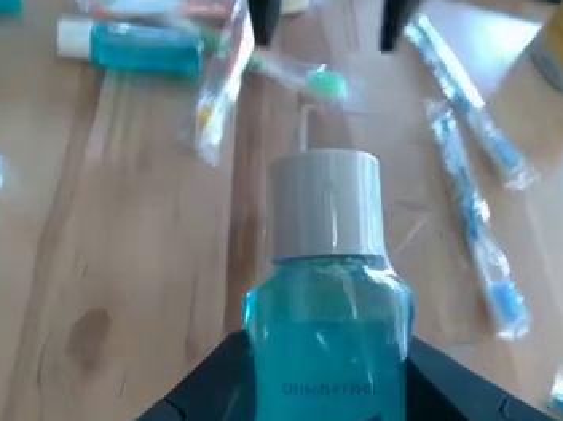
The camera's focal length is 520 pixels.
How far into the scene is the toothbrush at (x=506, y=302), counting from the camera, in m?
Roughly 0.314 m from the viewpoint.

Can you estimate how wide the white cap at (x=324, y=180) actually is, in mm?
Somewhere near 21 mm.

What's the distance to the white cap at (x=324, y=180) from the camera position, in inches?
I'd say 3.6 in.

